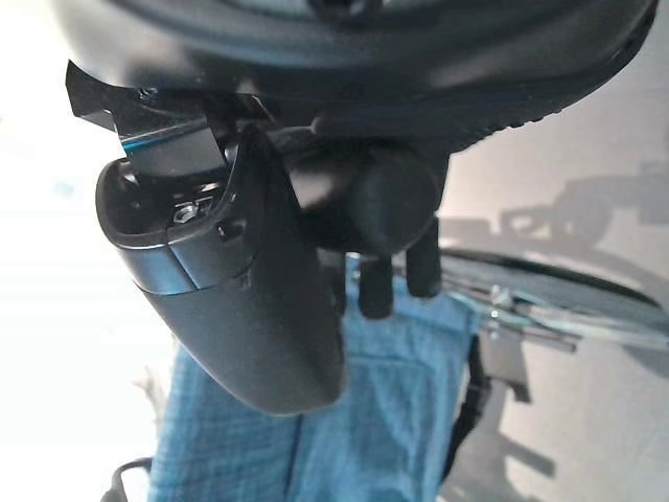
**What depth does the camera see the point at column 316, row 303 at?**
80 mm

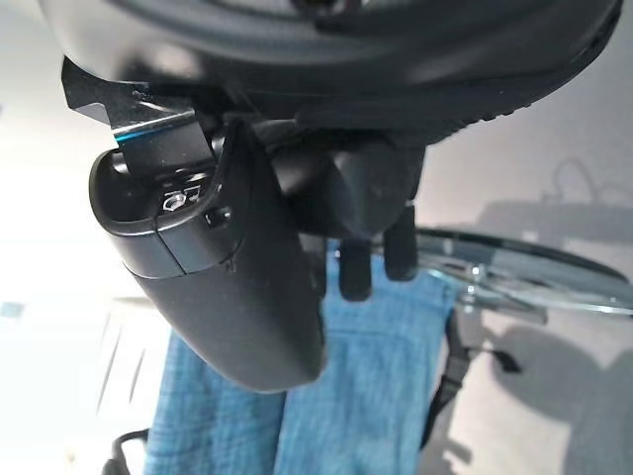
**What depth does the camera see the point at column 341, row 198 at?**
78 mm

